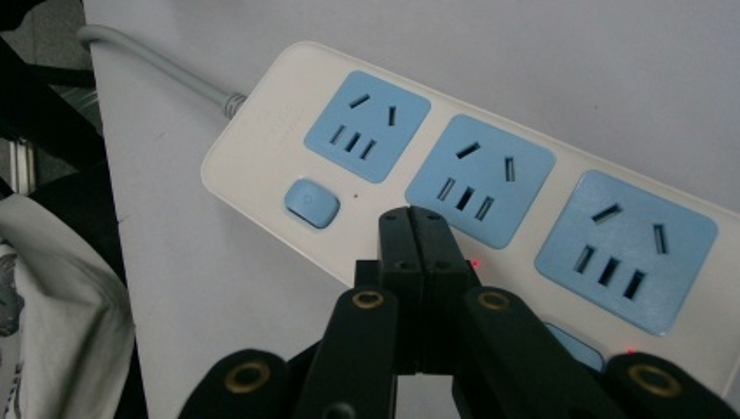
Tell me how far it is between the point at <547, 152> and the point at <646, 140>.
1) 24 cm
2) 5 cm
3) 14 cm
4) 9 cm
2) 5 cm
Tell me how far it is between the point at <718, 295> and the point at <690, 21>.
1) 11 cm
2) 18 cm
1) 11 cm
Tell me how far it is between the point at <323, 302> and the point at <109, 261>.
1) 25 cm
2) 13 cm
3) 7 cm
1) 25 cm
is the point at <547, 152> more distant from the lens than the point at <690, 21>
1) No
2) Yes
1) No
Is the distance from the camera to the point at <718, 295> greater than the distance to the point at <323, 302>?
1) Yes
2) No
2) No
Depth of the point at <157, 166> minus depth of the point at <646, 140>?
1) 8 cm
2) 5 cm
2) 5 cm
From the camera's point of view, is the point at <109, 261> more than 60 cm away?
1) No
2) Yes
1) No
